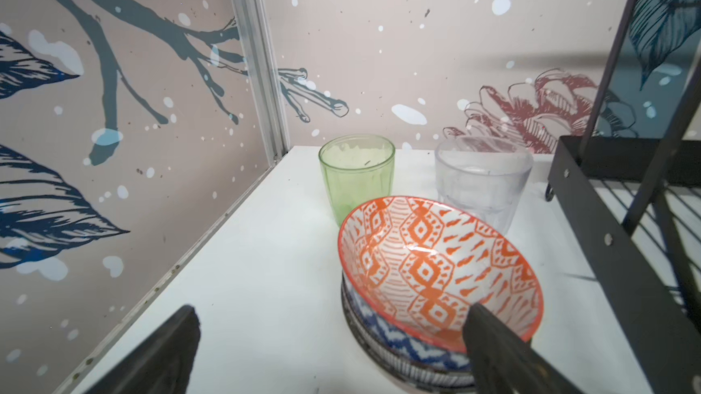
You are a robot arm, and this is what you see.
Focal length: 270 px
Operator: whats the distance to the dish rack at (637, 220) from the gripper fingers
In centimeters, please.
Robot: 22.5 centimeters
